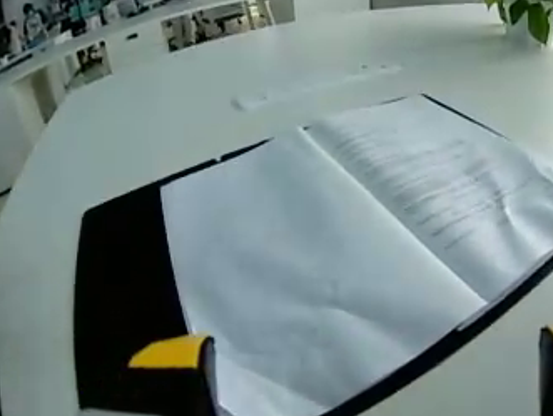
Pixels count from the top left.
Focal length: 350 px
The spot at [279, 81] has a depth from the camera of 59.8 centimeters.
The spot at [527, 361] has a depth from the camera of 16.5 centimeters.
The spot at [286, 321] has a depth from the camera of 23.2 centimeters.
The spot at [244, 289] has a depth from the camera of 26.2 centimeters.
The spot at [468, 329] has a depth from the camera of 19.6 centimeters.
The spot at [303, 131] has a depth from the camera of 41.3 centimeters.
